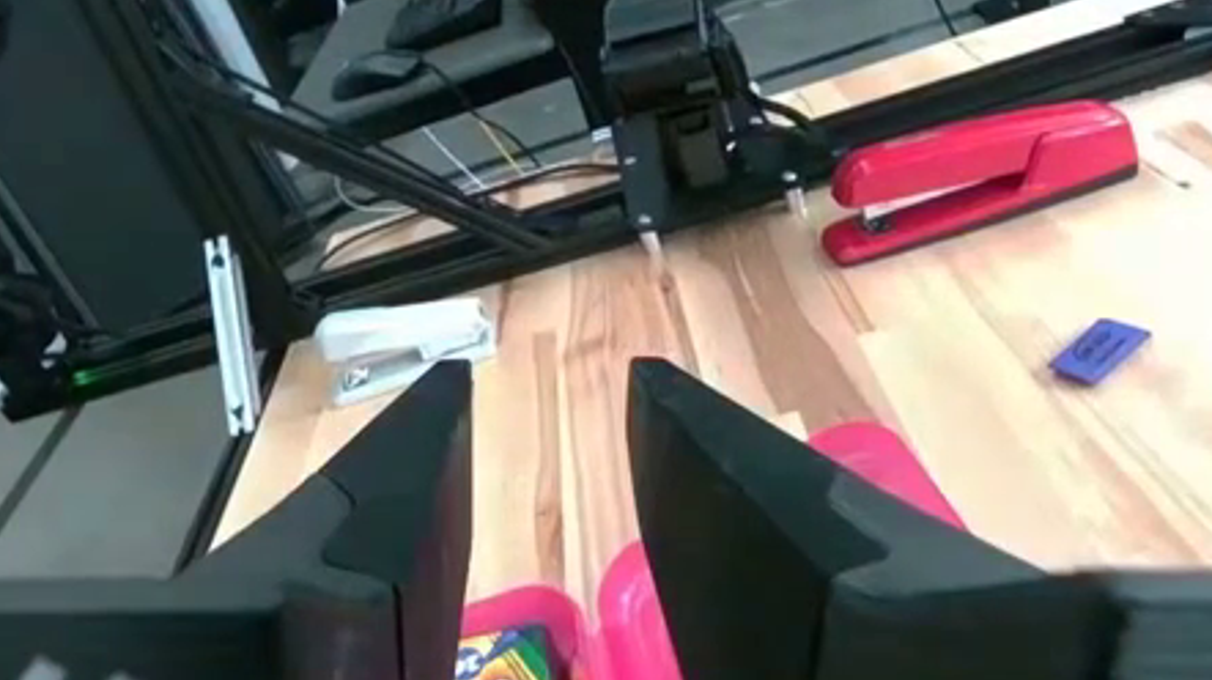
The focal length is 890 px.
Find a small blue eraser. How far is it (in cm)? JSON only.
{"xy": [1111, 338], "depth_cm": 42.0}
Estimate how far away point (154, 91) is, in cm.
62.1
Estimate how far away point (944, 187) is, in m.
0.53
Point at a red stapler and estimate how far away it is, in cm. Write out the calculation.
Location: (955, 176)
Opposite edges: (853, 208), (1130, 128)
Size in pixels = sqrt((1130 - 853)^2 + (208 - 128)^2) = 288 px
Actual size ≈ 15.9 cm
Depth = focal length * actual size / size in pixels = 890 * 15.9 / 288 = 49.1 cm
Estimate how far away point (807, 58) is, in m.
2.77
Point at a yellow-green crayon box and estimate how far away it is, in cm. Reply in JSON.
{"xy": [503, 675], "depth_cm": 35.4}
